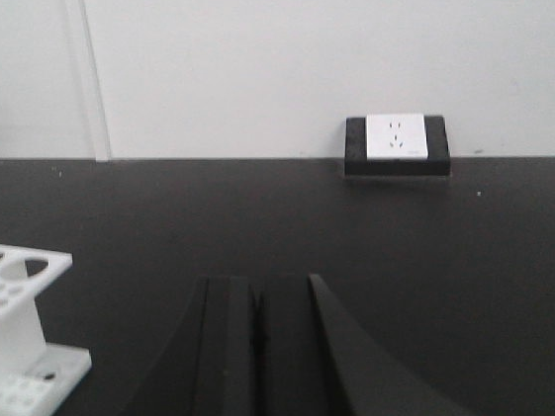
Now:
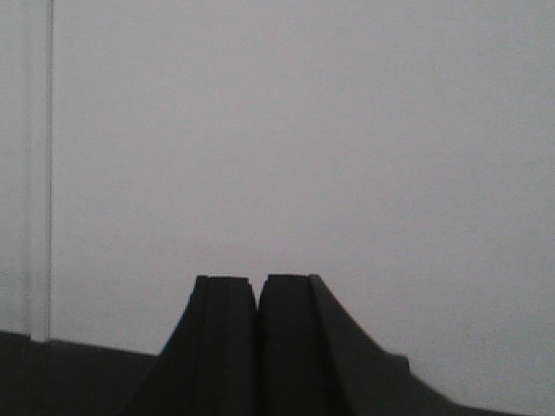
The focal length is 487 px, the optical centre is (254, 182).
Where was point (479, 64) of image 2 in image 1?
out of view
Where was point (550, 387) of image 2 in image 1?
out of view
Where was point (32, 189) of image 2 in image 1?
[67, 14]
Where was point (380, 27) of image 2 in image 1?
out of view
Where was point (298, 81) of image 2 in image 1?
out of view
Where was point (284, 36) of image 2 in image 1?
out of view
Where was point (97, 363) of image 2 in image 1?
[157, 167]
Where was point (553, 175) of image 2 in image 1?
out of view
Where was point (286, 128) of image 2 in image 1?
out of view
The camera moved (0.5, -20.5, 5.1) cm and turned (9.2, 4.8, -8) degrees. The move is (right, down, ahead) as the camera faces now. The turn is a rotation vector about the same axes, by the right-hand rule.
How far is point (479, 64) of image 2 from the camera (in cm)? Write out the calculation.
Same point in image 1: out of view, so can't triangulate
Depth by eye: about 66.0 cm
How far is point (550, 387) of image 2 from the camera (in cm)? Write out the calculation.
Same point in image 1: out of view, so can't triangulate
Depth by eye: about 72.1 cm
